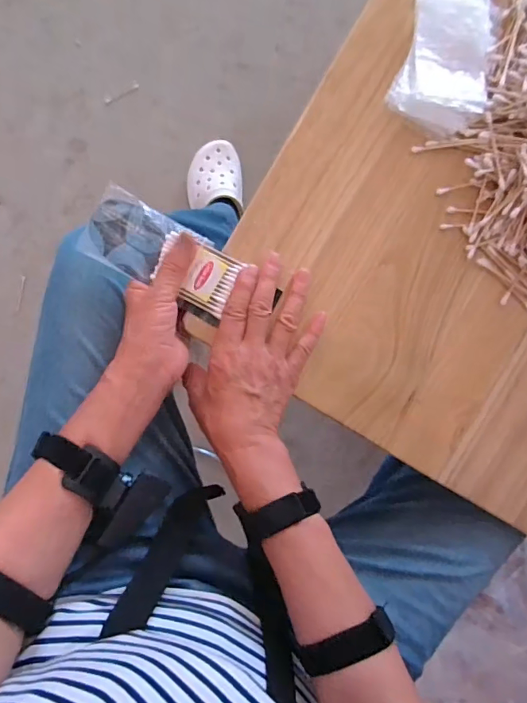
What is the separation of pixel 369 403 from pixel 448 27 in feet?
1.130

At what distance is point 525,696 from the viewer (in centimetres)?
81.0

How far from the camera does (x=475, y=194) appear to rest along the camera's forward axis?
0.457 m

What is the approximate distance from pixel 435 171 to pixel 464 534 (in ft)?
1.182

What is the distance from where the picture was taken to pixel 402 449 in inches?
17.44

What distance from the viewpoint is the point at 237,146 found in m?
0.947

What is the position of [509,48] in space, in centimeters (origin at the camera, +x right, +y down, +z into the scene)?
(22.5, -27.5, 45.9)

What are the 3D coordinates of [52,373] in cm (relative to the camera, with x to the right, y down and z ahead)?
(-19.3, 2.2, 41.0)

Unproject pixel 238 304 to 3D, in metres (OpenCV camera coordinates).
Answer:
(-0.024, -0.040, 0.416)

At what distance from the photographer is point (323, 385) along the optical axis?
0.437 metres

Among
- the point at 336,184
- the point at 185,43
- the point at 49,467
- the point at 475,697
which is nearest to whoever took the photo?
the point at 49,467

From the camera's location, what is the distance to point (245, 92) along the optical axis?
0.951 m

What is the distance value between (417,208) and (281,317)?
0.171m

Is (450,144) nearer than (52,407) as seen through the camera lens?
No

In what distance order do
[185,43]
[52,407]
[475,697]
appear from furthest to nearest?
[185,43] → [475,697] → [52,407]

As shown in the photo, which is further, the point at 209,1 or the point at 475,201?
the point at 209,1

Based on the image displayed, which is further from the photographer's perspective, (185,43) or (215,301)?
(185,43)

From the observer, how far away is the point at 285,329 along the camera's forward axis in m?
0.415

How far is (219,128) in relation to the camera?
3.093ft

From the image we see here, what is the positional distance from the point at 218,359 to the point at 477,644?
60.5 cm

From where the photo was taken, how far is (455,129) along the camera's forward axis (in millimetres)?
452

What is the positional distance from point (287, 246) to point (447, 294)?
0.534ft

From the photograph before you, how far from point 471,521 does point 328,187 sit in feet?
1.188
